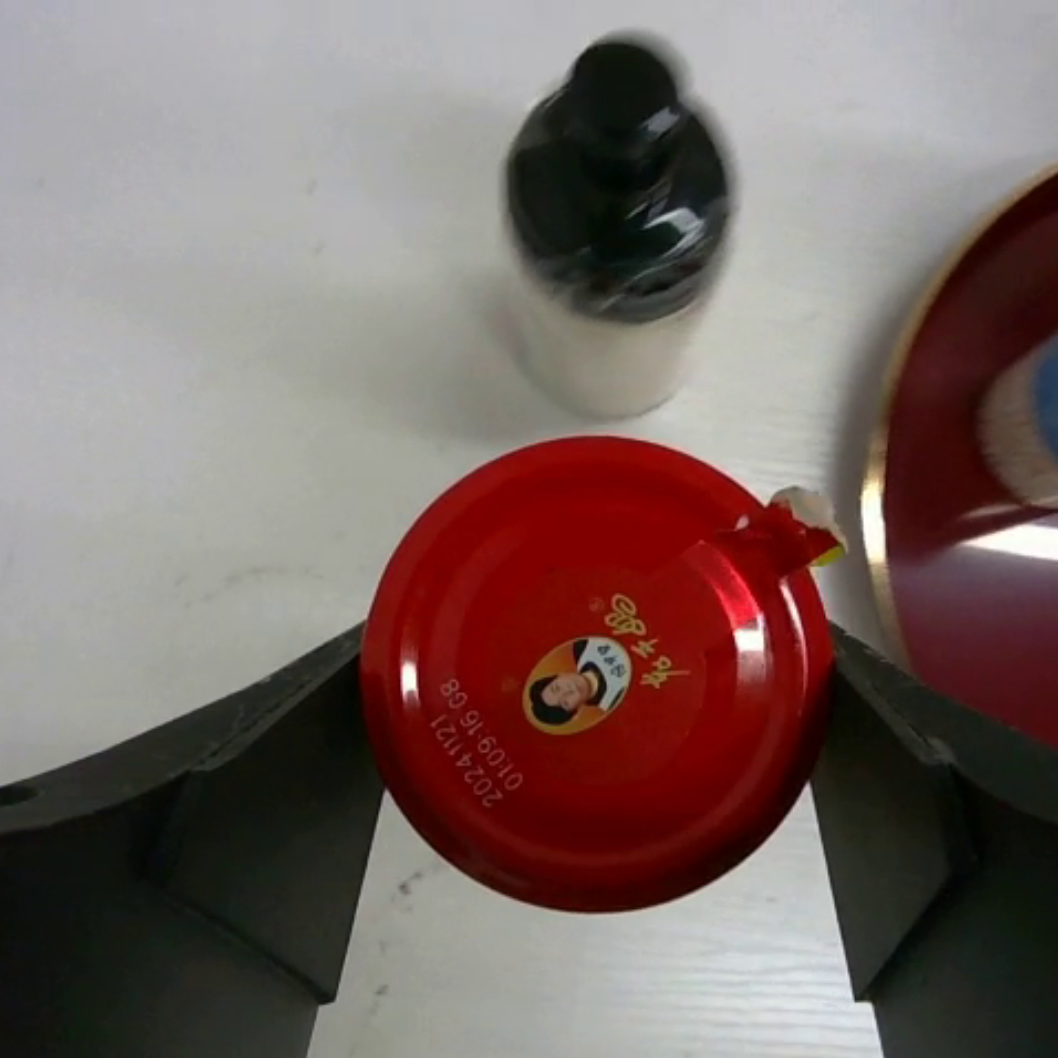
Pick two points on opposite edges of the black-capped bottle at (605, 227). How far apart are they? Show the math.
True size ~ 5.3 cm
Endpoints: (513, 236), (729, 217)
Apparent size = sqrt((729 - 513)**2 + (236 - 217)**2) = 217 px
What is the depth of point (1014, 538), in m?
0.313
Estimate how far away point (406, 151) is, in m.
0.322
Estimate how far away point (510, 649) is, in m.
0.117
